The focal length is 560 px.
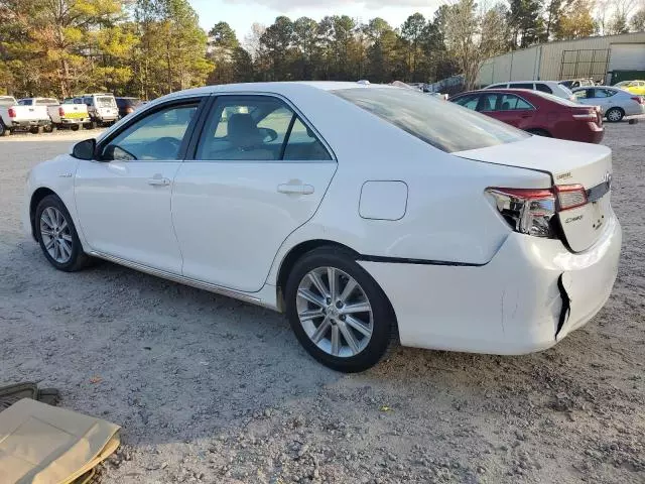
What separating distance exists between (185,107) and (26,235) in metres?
3.64

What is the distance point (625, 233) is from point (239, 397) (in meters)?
4.62

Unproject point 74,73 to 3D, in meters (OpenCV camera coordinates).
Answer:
(-17.62, -11.98, 39.53)

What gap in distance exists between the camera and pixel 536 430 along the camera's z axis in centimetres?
266

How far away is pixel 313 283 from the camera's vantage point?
10.5 feet

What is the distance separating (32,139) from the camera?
2355 cm

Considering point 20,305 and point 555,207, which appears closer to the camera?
point 555,207

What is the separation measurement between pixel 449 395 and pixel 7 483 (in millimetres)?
2086

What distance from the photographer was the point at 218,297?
14.5ft

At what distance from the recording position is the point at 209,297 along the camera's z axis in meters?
4.42

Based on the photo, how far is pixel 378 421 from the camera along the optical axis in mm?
2766

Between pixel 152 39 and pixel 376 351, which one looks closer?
pixel 376 351

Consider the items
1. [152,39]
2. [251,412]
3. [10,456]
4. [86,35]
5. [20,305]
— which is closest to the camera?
[10,456]

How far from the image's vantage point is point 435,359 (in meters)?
3.35

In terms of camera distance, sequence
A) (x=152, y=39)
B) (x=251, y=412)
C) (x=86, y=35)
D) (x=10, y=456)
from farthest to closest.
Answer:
(x=152, y=39), (x=86, y=35), (x=251, y=412), (x=10, y=456)

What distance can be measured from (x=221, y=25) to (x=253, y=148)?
7618 centimetres

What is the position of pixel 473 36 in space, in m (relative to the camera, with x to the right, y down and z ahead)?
(11.01, -14.99, 40.72)

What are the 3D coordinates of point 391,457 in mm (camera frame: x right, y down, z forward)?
(310, 965, 2500)

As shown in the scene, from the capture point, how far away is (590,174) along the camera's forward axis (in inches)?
112

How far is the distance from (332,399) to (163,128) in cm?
239

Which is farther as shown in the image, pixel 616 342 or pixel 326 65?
pixel 326 65

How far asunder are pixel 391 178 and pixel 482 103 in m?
10.7

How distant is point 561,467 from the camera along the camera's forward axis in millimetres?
2395
